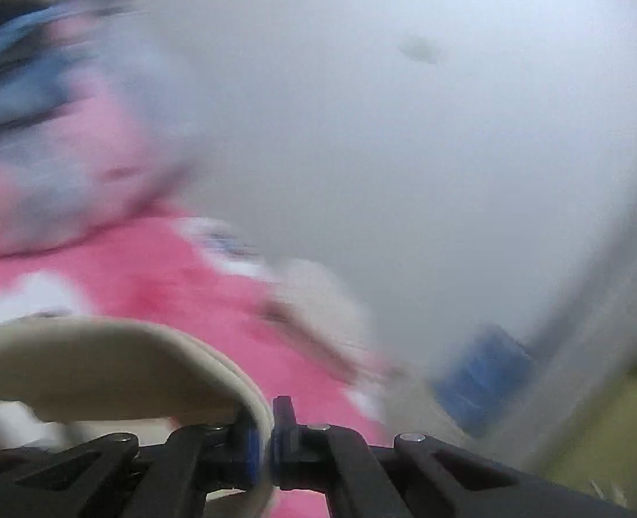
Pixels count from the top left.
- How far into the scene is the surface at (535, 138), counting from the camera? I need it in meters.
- Approximately 1.50 m
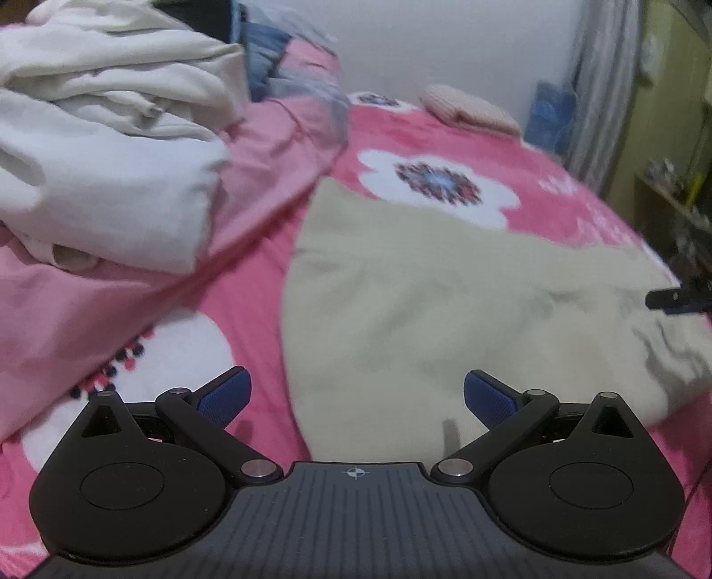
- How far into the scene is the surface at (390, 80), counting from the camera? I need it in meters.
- Approximately 1.42 m
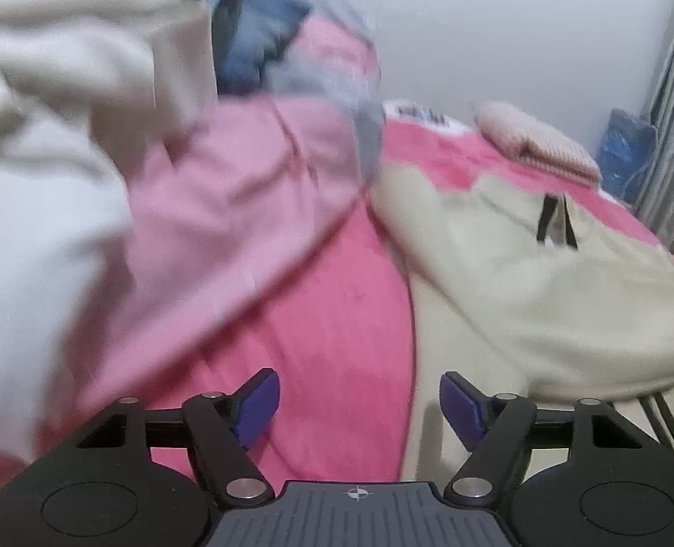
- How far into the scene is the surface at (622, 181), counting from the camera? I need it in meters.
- Approximately 1.32 m
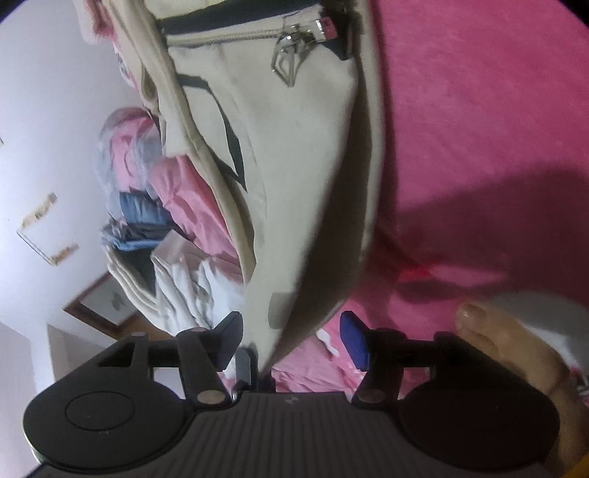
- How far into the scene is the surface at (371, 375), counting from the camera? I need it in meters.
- Approximately 0.06 m
